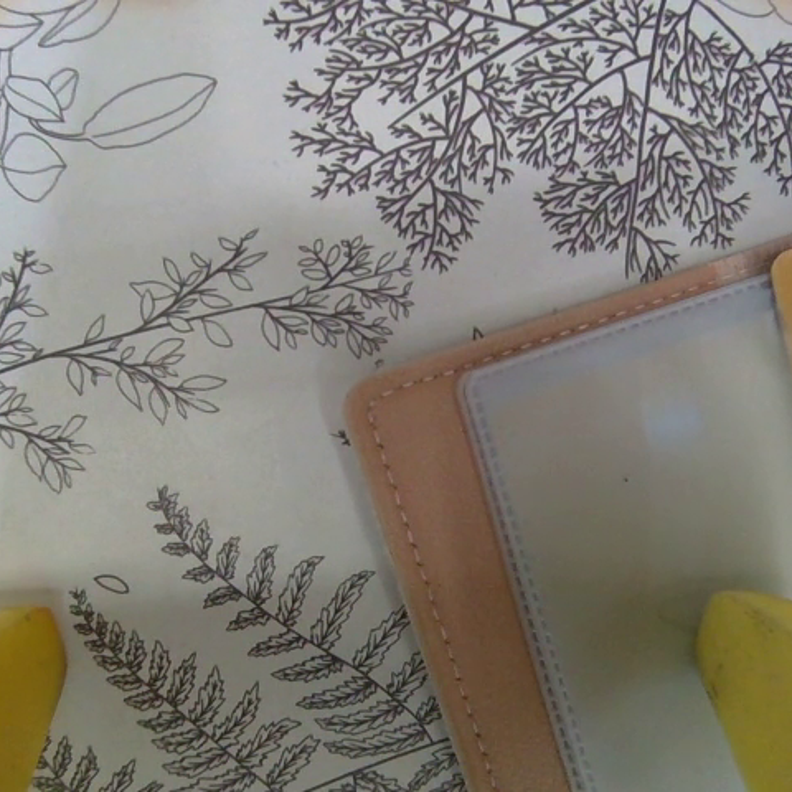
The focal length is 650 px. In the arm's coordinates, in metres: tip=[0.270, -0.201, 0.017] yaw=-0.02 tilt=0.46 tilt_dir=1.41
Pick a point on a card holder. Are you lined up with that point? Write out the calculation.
Card holder: at (480, 586)
Spot straight below the gripper: (377, 622)
Error right in the image: about 0.016 m
Error up in the image: about 0.005 m
Image right, in the arm's axes = (cos(yaw), sin(yaw)) = (cos(-0.02), sin(-0.02)) = (1.000, -0.020)
Image up, in the arm's axes = (-sin(yaw), cos(yaw)) = (0.020, 1.000)
Move = error right * image right + error up * image up = 0.016 * (1.000, -0.020) + 0.005 * (0.020, 1.000) = (0.016, 0.005) m
Goal = tip + move = (0.270, -0.201) + (0.016, 0.005) = (0.286, -0.196) m
Distance to move = sqrt(0.016^2 + 0.005^2) = 0.017 m
Lined up (within 0.02 m)? 0.017 < 0.02, so yes
